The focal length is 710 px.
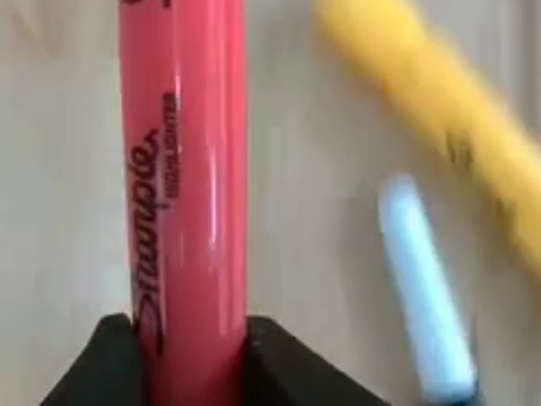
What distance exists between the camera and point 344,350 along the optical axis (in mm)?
179

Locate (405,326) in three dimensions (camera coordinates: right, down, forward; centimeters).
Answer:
(3.2, 3.1, 18.2)

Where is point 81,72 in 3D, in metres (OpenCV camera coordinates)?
(-0.050, -0.034, 0.181)

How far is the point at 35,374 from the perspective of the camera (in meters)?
0.17

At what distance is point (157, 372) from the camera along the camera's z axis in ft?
0.30

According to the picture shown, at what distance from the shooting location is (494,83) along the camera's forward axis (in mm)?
192

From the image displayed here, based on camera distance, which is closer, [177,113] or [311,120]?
[177,113]

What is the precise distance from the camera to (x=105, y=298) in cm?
17.5

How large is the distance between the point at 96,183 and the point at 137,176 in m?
0.09

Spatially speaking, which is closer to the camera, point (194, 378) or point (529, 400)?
point (194, 378)

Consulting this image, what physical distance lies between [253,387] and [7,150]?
115 millimetres

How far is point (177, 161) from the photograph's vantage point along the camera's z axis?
0.09m

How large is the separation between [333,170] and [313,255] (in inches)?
0.86

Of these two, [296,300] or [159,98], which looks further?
[296,300]

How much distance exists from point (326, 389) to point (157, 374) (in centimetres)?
2.4

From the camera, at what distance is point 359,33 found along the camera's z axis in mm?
179

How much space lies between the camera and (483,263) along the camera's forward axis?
18.6cm

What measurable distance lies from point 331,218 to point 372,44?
43 mm

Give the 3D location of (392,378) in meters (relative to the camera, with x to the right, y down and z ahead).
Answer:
(0.029, 0.043, 0.180)

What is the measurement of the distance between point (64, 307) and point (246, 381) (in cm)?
9.5

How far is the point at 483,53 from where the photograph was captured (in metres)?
0.19
